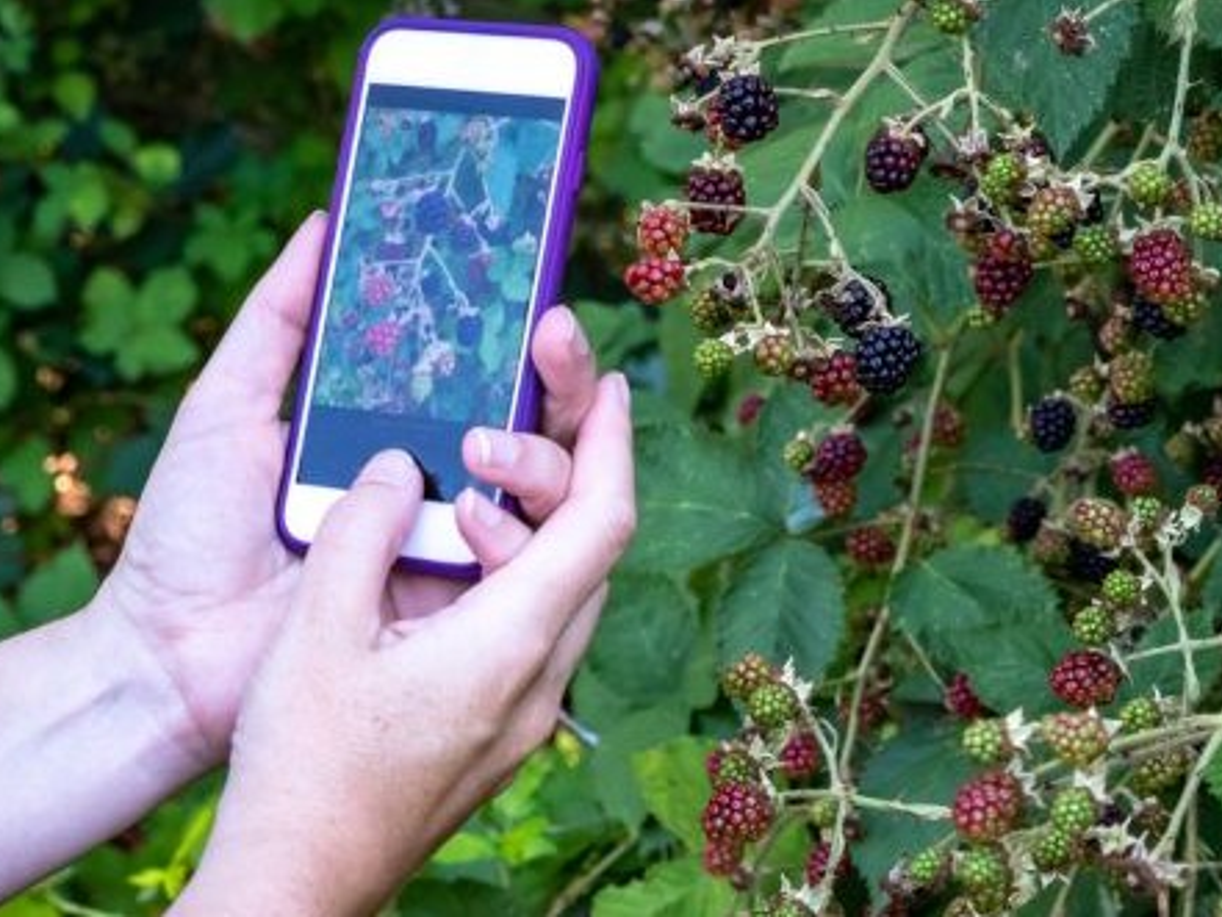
The purple phone case less wide than 88 mm?
yes
The smartphone less wide than 100 mm?
yes
Report the depth value at the purple phone case. I need it in millimeters. Number only.
877
